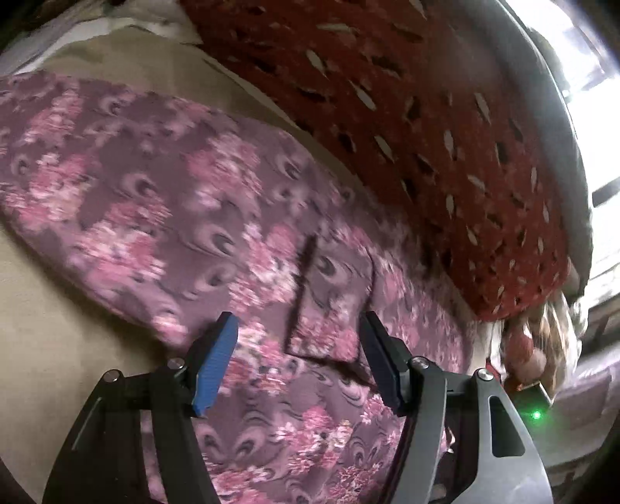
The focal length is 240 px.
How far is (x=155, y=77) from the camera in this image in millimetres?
192

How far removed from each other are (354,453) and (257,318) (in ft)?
0.566

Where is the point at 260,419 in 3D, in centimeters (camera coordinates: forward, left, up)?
(14.9, 3.0, -12.5)

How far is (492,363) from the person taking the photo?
56.1 cm

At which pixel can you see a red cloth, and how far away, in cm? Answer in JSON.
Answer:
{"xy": [426, 135], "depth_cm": 27.8}

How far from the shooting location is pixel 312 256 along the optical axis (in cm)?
22.2

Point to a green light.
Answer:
(537, 415)

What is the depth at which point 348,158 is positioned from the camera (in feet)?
1.169

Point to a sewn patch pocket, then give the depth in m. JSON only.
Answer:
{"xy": [333, 306], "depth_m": 0.214}

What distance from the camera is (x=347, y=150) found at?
345 millimetres

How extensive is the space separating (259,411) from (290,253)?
13.7 centimetres

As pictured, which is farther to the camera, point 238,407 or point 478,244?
point 478,244

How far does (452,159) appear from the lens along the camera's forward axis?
0.935ft

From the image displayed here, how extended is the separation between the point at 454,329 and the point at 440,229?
203 mm

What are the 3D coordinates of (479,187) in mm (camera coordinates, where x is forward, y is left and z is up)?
(292, -289, 109)

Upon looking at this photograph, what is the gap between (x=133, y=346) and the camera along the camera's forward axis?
0.123m

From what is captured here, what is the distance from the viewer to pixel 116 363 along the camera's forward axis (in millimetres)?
112

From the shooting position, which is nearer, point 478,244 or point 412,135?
point 412,135

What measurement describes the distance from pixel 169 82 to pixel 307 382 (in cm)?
35.9

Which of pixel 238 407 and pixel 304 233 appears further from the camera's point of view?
pixel 304 233

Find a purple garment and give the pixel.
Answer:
(163, 201)
